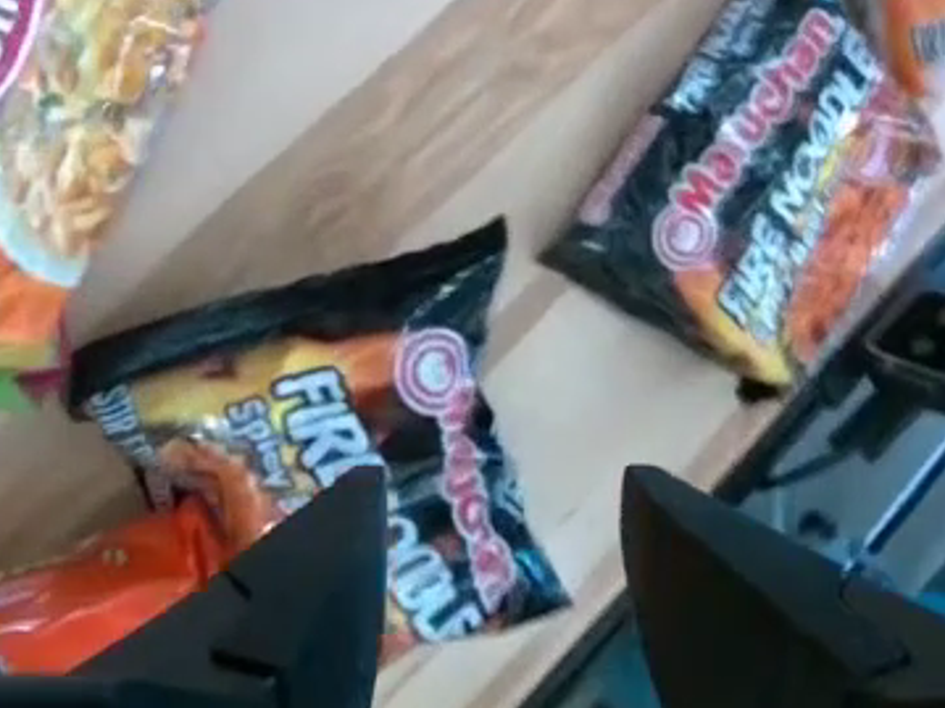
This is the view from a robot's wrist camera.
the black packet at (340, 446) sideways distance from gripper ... 3.3 cm to the left
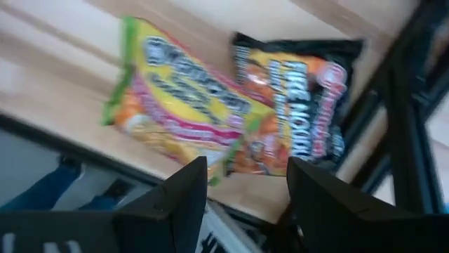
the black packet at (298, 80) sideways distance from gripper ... 5.6 cm to the right
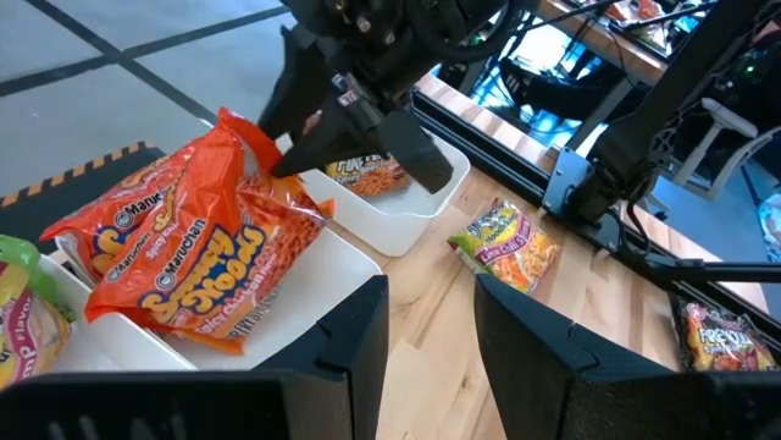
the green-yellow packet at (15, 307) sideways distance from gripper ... 20.8 cm to the left
